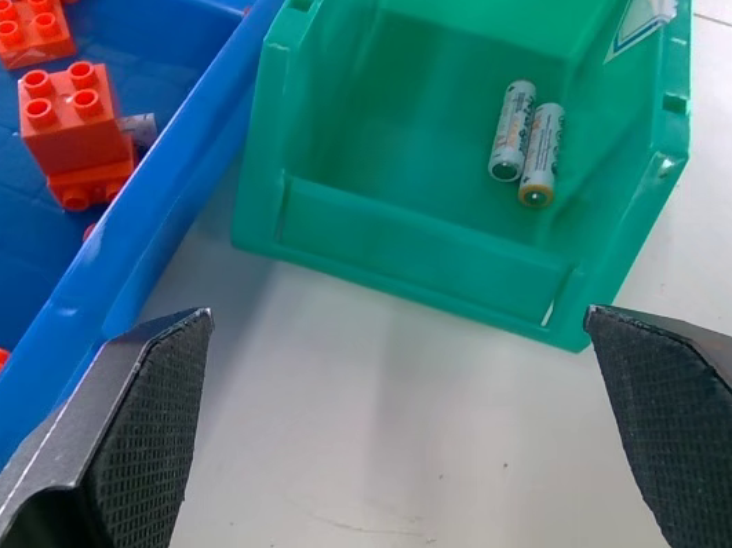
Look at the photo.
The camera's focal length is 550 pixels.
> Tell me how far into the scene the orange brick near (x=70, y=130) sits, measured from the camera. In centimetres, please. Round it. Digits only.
19
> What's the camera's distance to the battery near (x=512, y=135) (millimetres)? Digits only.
237
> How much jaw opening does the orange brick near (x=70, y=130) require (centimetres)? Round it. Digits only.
3
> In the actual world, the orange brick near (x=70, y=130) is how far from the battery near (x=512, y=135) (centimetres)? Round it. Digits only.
18
